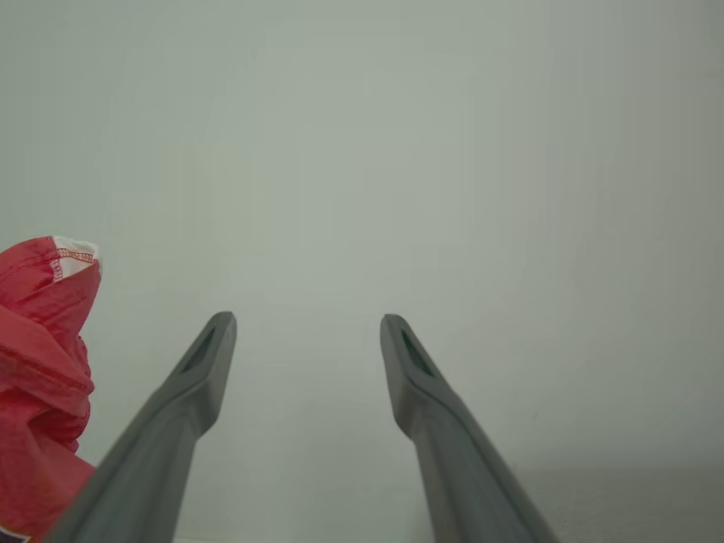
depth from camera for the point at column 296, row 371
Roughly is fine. 61 cm
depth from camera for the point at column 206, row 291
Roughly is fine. 60 cm
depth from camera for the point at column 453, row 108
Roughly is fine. 56 cm
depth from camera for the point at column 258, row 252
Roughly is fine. 59 cm
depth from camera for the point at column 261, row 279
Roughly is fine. 59 cm
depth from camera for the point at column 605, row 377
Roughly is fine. 61 cm
